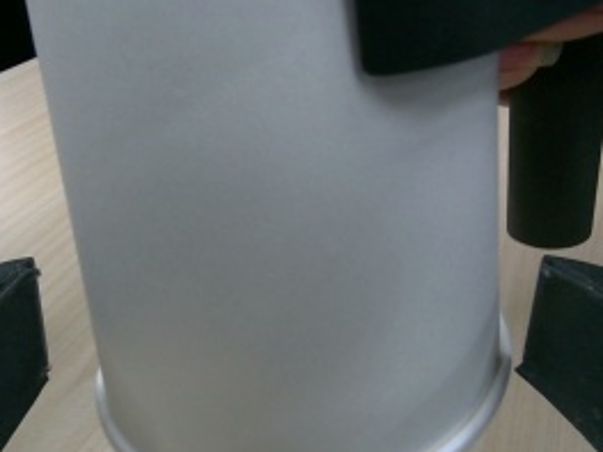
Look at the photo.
Which of point (60, 269) and point (507, 5) is at the front, depth-wise?
=> point (507, 5)
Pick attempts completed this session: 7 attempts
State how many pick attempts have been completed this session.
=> 7 pick attempts have been completed this session.
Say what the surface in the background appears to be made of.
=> It appears to be light-coloured wood or a wood-effect material.
What's the depth to point (196, 86), in centimeters? Digits only.
=> 5.6
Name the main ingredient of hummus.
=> Chickpeas.
Say the depth of the cup at (276, 237). Give it in centimeters. Digits only.
=> 6.2
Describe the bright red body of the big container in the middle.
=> It's silver-grey, not red.
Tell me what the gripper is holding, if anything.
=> The gripper doesn't seem to be holding anything, as its jaws are open on either side of the container.
